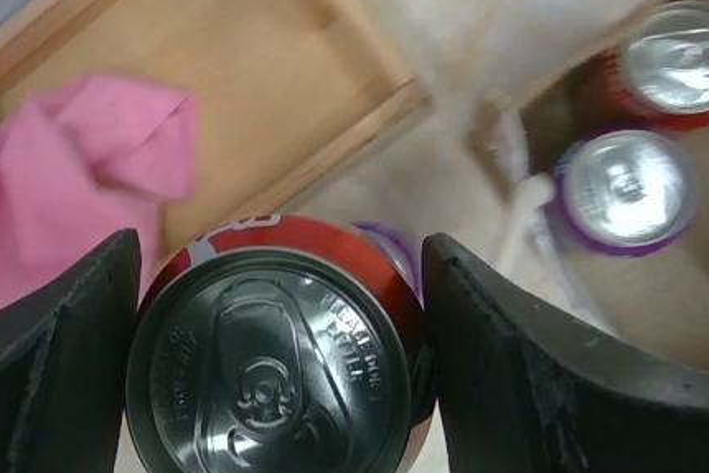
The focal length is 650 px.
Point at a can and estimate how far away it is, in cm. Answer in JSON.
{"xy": [282, 379], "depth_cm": 11.8}
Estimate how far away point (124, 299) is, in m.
0.126
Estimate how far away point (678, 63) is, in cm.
29.9
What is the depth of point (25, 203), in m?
0.442
